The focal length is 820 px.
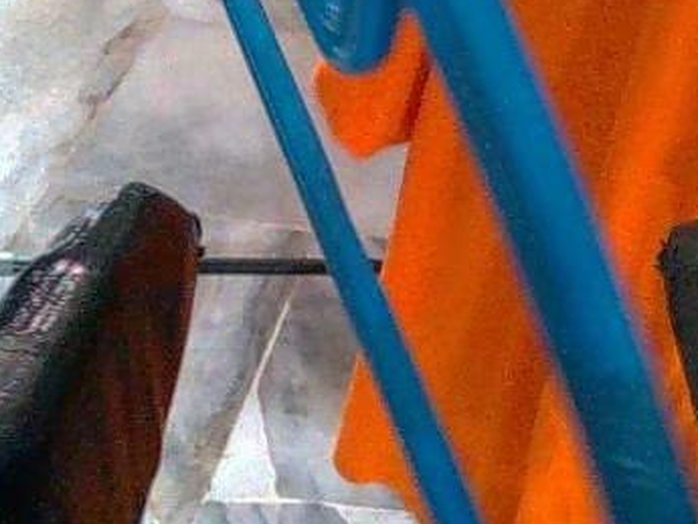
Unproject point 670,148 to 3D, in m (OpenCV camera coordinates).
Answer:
(0.099, -0.035, 0.250)

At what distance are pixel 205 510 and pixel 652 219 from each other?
579 mm

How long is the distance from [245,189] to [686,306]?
838mm

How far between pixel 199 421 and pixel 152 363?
72.2 cm

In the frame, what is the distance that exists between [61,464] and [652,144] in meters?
0.228

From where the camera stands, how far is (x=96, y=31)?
1.005 metres

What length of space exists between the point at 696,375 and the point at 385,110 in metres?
0.284

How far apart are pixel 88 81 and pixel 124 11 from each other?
0.120 meters

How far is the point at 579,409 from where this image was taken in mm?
80

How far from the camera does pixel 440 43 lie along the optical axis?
96 mm

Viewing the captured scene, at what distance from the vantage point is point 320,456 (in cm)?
77.6

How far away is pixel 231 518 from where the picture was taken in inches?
29.22

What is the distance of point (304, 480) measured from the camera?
0.764 meters

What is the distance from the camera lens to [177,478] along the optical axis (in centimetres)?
75.6

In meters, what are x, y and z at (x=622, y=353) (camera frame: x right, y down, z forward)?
(0.026, 0.009, 0.078)

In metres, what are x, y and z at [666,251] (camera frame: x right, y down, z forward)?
(0.038, -0.001, 0.097)

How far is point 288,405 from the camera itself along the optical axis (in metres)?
0.797

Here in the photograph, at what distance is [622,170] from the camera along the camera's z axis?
26.4 cm
